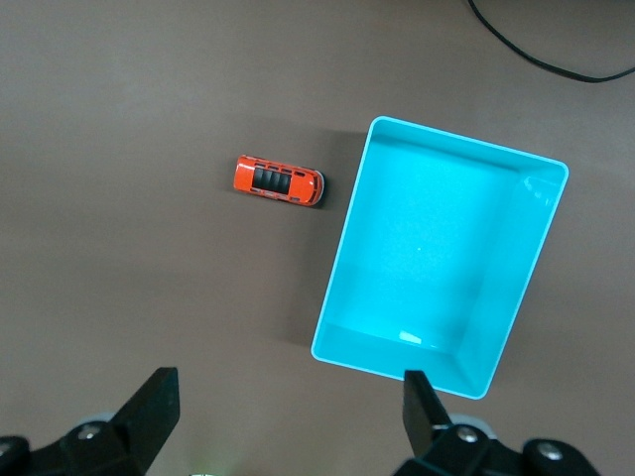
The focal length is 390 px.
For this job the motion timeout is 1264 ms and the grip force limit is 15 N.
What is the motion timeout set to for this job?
The motion timeout is set to 1264 ms.

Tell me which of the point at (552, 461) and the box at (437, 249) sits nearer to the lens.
the point at (552, 461)

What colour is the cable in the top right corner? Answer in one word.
Black

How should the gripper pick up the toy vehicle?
Close the fingers gently across its two long sides and lift it straight up.

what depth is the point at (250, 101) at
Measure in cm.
54.9 centimeters

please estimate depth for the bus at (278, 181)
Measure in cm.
51.3 centimeters

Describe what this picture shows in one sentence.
Seen from above, a small orange toy vehicle sits beside an empty bright blue container on a grey-brown surface, with a black cable in one corner and two black gripper fingers at the bottom edge.

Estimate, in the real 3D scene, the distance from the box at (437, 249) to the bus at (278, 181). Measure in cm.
25.4 centimeters

